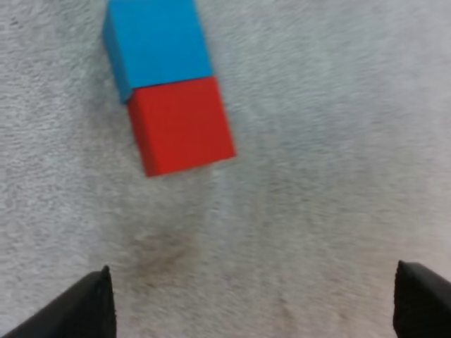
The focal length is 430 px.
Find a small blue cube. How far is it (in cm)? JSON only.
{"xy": [153, 40], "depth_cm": 18.2}
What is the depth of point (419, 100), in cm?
28.0
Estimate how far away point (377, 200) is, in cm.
26.5
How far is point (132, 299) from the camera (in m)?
0.212
